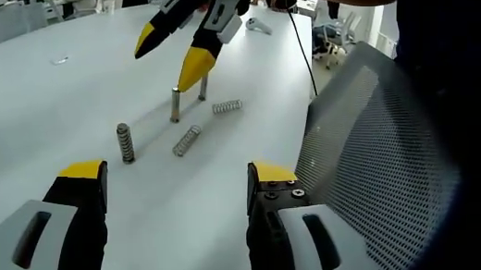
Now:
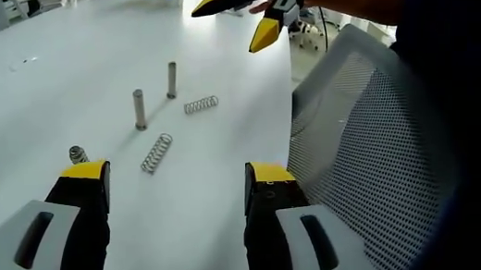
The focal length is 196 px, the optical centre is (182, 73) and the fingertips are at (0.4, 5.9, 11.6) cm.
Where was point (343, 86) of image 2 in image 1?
[354, 98]
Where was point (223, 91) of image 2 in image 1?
[247, 96]
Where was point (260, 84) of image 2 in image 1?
[281, 93]
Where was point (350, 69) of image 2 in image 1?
[359, 83]
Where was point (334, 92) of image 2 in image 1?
[346, 103]
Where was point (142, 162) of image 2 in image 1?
[174, 147]
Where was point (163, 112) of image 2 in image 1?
[194, 110]
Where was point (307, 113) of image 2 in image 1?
[320, 120]
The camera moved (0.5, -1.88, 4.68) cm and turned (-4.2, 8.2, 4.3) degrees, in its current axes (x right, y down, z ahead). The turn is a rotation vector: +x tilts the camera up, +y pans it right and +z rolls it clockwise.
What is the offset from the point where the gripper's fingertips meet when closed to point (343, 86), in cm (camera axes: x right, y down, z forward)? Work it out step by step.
Match in image 1: (354, 98)
Lens distortion: too large to triangulate
Depth ≈ 21.2 cm
Right of the camera ≈ 23.3 cm
Down from the camera ≈ 1.9 cm
Offset = (right, down, depth) − fingertips = (23.3, 1.9, 21.2) − (0.4, 5.9, 11.6) = (22.9, -4.0, 9.6) cm
Between the fingers? no
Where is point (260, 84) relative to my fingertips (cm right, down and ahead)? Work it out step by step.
Match in image 1: (281, 93)
Lens distortion: too large to triangulate
Depth ≈ 34.2 cm
Right of the camera ≈ 14.4 cm
Down from the camera ≈ 2.1 cm
Offset = (right, down, depth) − fingertips = (14.4, 2.1, 34.2) − (0.4, 5.9, 11.6) = (14.0, -3.8, 22.6) cm
Between the fingers? no
